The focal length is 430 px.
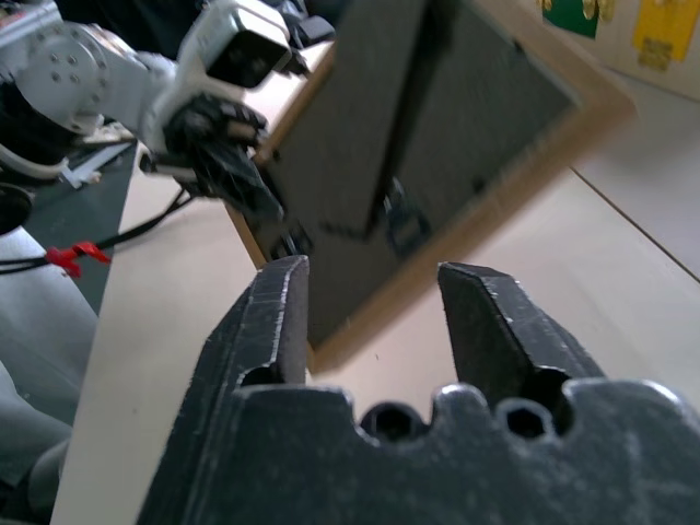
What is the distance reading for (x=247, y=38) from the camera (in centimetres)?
24.5

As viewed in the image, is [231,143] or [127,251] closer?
[231,143]

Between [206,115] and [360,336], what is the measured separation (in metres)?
0.162

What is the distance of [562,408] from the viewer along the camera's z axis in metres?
0.062

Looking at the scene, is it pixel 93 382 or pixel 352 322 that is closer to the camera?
pixel 352 322

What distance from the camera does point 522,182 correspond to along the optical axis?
149 mm

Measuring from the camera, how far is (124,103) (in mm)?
288

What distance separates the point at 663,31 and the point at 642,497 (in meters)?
0.412

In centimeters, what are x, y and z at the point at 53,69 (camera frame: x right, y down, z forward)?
(-19.0, -12.6, 27.8)

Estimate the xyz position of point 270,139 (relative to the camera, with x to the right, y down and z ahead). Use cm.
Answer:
(-4.2, -7.1, 24.8)

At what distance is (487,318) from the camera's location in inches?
3.04

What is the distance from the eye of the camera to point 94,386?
29.6 cm

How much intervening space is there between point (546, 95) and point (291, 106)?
0.136m

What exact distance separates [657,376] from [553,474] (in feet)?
0.675

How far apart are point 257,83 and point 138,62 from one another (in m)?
0.079

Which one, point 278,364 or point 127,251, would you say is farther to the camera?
point 127,251

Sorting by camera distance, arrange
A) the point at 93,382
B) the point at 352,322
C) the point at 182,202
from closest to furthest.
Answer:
the point at 352,322
the point at 93,382
the point at 182,202

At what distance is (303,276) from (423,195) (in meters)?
0.094

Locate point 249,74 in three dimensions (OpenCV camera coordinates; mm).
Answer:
(-59, -118, 270)

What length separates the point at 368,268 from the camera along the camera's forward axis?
20.0 cm

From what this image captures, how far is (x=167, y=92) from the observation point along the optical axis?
0.261m

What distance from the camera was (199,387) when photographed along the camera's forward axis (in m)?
0.068

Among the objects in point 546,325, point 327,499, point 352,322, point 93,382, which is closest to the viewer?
point 327,499
